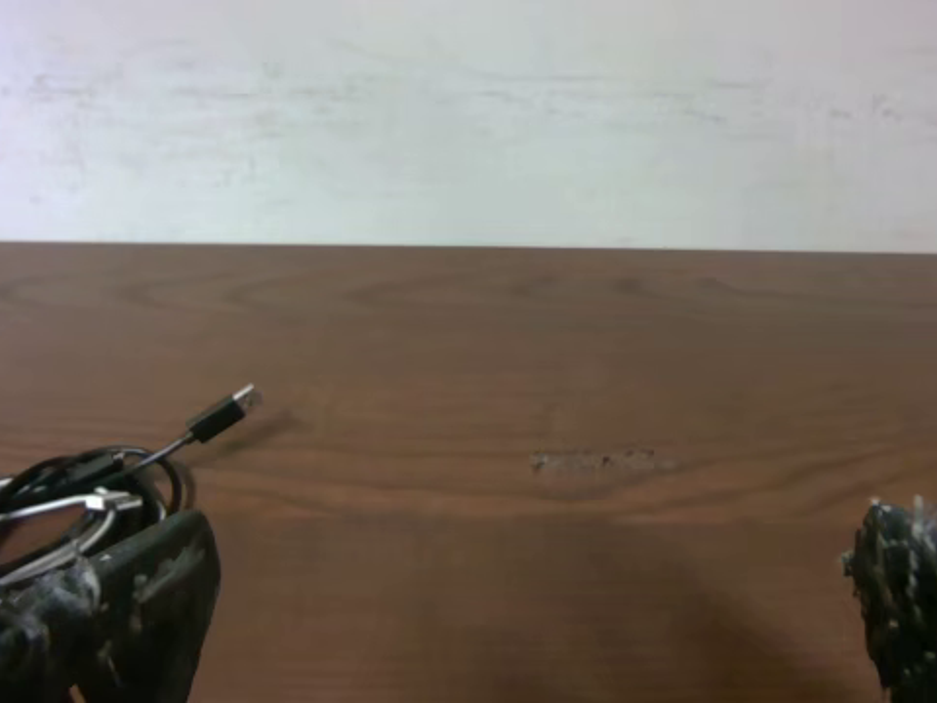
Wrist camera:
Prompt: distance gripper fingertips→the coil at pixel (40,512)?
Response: 325 mm

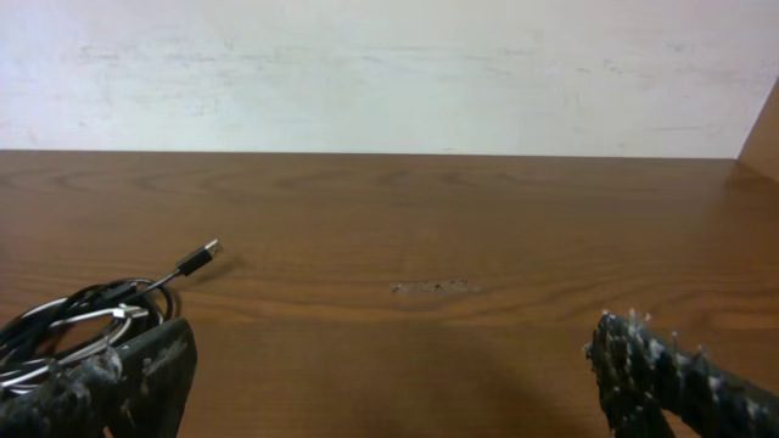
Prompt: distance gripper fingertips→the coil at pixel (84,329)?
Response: 327 mm

